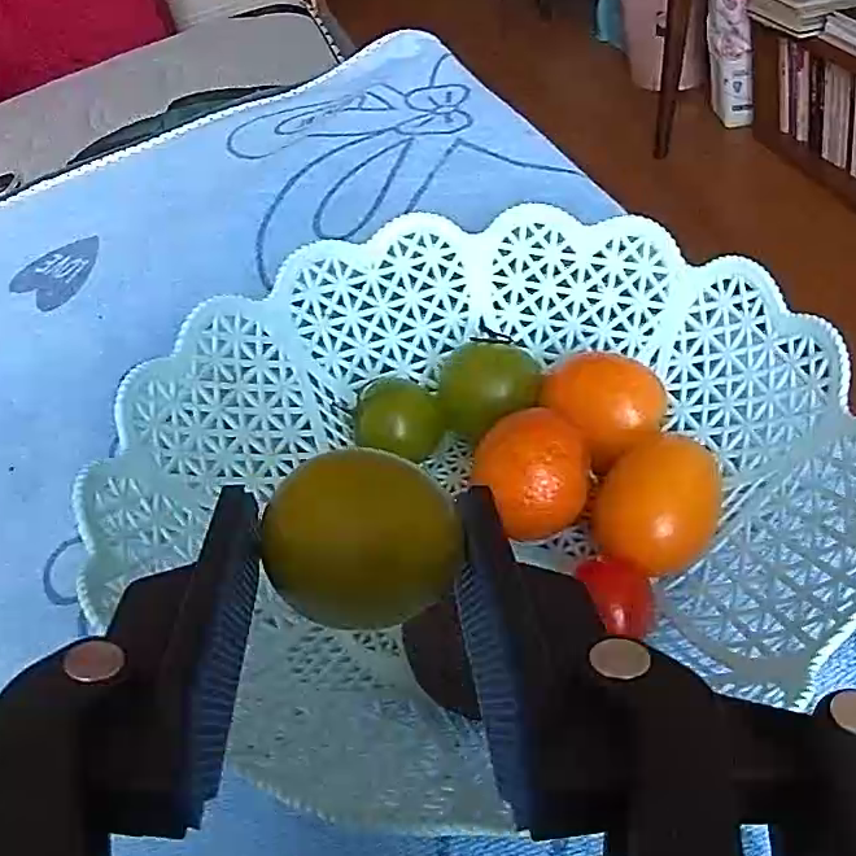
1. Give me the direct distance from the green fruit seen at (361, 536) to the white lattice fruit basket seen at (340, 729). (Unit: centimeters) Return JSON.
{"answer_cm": 9.4}
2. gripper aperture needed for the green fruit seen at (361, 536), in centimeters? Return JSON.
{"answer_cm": 2.8}
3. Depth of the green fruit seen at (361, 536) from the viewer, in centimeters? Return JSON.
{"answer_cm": 10.9}
